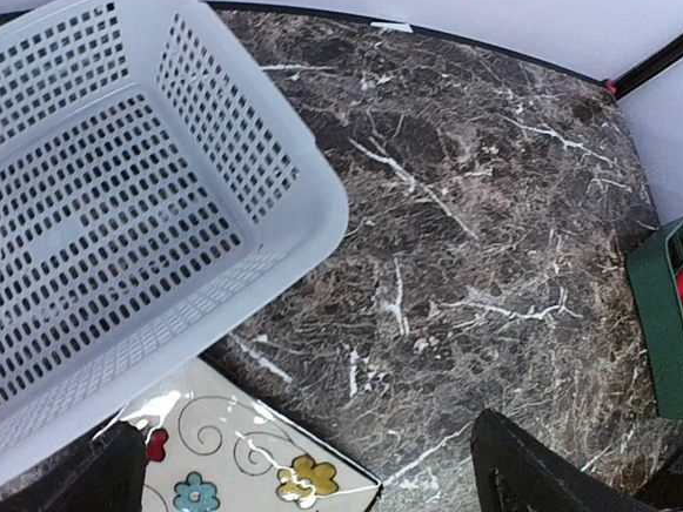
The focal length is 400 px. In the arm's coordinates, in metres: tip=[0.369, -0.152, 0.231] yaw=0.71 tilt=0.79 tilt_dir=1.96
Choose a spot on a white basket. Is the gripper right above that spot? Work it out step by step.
White basket: pixel (134, 192)
Where the gripper would land: (223, 390)
Offset right in the image: about -0.079 m
Offset up in the image: about 0.154 m
Image right, in the arm's axes = (cos(yaw), sin(yaw)) = (cos(0.71), sin(0.71)) = (0.758, 0.652)
Image up, in the arm's axes = (-sin(yaw), cos(yaw)) = (-0.652, 0.758)
Move = offset right * image right + offset up * image up = -0.079 * (0.758, 0.652) + 0.154 * (-0.652, 0.758) = (-0.160, 0.065) m
New position = tip + move = (0.369, -0.152) + (-0.160, 0.065) = (0.209, -0.087) m
Length of the move = sqrt((-0.160)^2 + 0.065^2) = 0.173 m
Lined up (within 0.02 m)? 0.173 >= 0.02, so no
